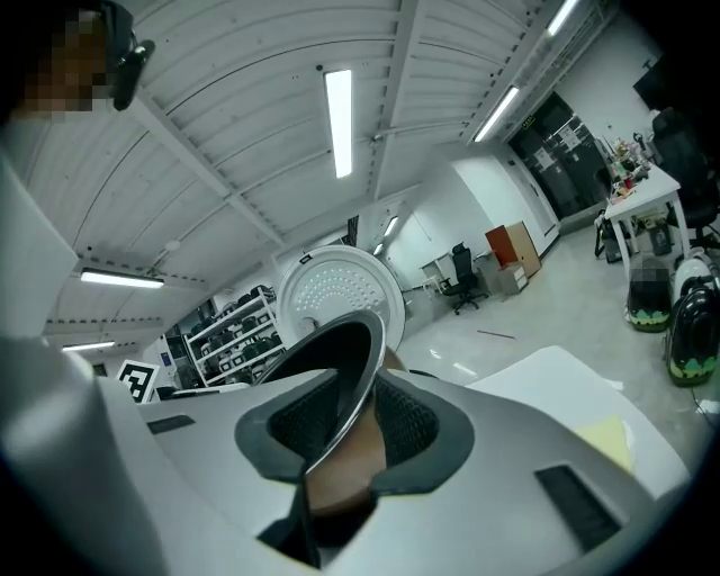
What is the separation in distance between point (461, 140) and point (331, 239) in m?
4.136

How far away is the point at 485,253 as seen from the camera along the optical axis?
93.51 inches

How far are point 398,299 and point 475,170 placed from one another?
3.667 m

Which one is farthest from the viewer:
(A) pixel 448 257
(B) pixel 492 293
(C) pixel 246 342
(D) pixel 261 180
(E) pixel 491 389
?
(A) pixel 448 257

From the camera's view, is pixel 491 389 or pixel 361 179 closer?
pixel 491 389

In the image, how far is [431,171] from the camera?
2.876 metres

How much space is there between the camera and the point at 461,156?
2442 mm

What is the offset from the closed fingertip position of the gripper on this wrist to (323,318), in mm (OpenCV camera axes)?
(-62, 16, 231)

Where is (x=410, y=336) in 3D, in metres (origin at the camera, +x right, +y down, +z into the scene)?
(0.961, 0.949, 2.953)

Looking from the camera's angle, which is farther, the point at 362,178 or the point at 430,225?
the point at 430,225

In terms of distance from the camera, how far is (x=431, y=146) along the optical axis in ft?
8.101

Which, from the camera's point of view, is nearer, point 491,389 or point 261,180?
point 491,389

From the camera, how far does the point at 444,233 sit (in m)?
3.424

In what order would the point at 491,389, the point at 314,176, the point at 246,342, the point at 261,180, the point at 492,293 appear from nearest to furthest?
the point at 491,389 → the point at 261,180 → the point at 314,176 → the point at 492,293 → the point at 246,342

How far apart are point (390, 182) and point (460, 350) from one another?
321.6 cm

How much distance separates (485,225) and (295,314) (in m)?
3.280

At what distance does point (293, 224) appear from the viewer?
301.2cm

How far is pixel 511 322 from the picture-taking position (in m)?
1.517

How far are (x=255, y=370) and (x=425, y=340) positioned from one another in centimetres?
291.7

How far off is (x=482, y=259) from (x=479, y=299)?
0.708 m

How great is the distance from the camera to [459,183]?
247.8 centimetres

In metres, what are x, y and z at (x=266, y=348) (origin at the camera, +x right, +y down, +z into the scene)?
(-1.527, 1.062, 2.561)

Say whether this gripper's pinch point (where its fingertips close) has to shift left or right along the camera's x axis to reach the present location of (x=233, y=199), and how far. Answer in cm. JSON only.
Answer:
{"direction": "left", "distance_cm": 137.2}

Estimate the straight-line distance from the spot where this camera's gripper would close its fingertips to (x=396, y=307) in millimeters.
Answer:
204

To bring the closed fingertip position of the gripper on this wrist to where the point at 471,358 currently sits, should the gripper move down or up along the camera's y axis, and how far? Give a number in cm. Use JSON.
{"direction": "down", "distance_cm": 69.1}

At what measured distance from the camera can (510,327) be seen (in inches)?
57.02

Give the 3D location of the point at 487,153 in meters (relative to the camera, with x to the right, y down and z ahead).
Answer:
(2.724, -2.747, 2.498)
